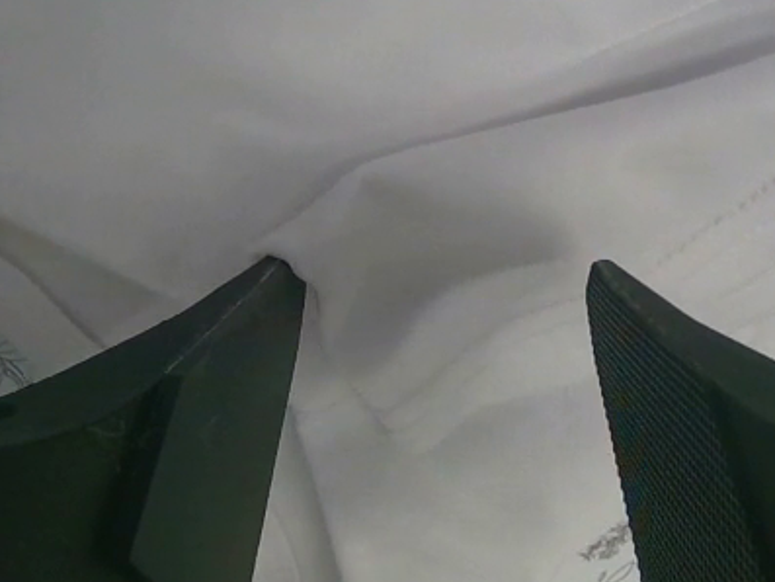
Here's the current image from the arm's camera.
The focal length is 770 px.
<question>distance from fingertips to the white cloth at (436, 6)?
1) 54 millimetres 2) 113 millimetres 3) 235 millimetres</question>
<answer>1</answer>
